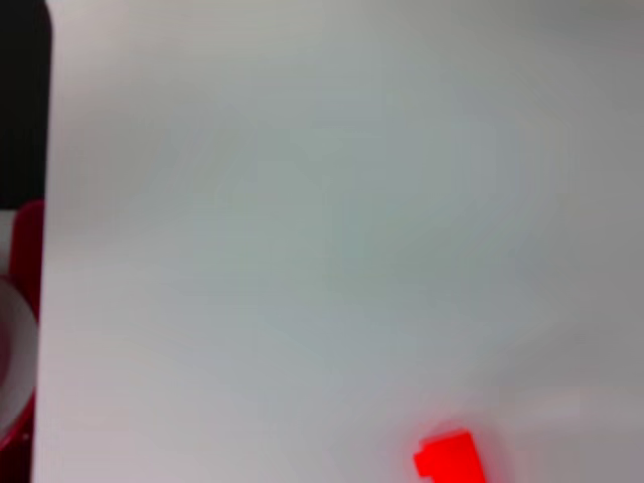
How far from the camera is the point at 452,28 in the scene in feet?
0.946

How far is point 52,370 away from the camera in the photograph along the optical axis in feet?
0.853

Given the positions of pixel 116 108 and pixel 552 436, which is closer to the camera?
pixel 552 436

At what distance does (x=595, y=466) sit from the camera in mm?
244

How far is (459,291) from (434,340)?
0.078 ft

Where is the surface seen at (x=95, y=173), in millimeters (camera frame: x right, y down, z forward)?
(-106, -32, 279)

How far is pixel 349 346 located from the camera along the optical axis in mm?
257

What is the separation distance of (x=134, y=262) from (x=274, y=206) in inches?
2.59

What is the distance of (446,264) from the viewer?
10.35 inches

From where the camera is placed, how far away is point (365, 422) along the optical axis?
250 mm

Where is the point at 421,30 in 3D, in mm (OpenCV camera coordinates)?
(44, -100, 289)

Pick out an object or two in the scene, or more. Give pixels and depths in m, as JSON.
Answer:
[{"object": "block", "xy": [450, 458], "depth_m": 0.242}]

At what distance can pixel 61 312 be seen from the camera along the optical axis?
0.266 meters

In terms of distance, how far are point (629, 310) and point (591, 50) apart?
119 mm

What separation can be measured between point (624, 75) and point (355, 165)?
0.422ft

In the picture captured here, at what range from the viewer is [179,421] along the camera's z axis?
0.253m
